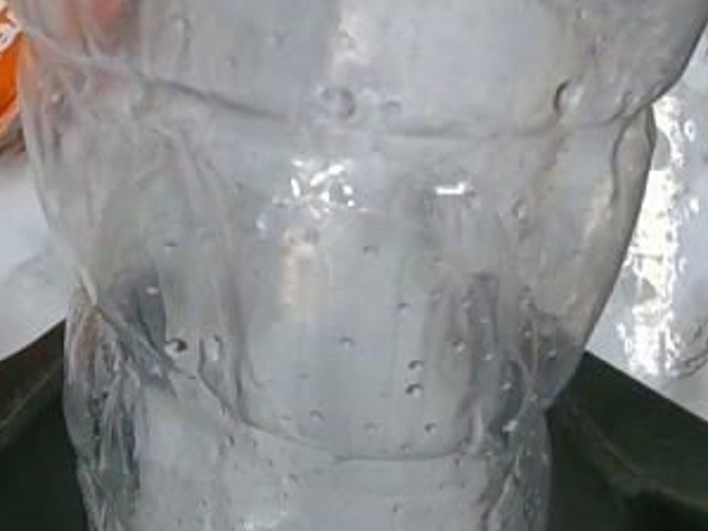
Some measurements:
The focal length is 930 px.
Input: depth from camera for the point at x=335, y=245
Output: 0.080 meters
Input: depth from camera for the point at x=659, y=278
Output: 0.281 meters
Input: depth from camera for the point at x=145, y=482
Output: 0.083 meters
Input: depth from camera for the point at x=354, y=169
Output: 0.083 meters
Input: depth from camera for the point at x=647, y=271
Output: 0.282 meters
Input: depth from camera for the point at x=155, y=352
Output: 0.083 meters
